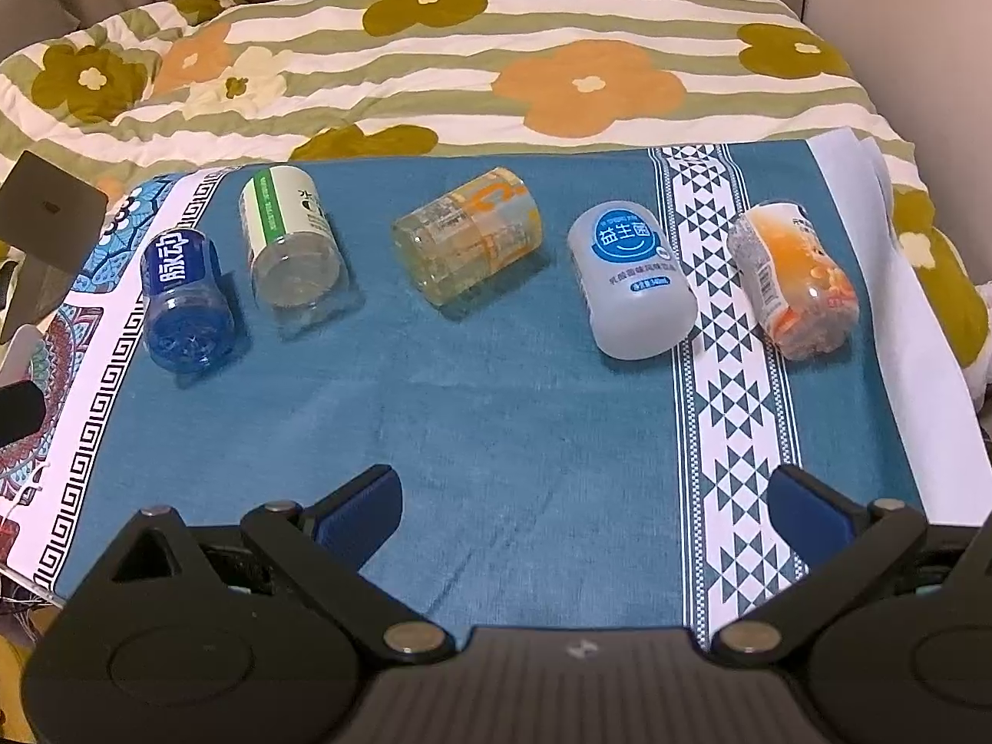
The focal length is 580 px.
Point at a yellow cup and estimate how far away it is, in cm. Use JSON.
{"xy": [467, 236], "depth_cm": 32.6}
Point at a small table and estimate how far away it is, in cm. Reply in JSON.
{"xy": [934, 355], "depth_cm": 27.4}
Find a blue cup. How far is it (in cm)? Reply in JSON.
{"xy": [185, 302], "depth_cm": 29.3}
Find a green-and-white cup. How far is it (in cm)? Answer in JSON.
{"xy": [290, 248], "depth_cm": 32.0}
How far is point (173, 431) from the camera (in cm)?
30.4
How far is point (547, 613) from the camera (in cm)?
25.6
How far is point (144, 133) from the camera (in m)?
0.821
